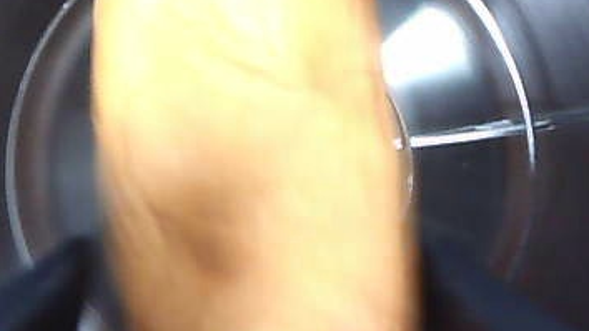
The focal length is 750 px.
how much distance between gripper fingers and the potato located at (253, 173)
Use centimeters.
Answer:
2.7
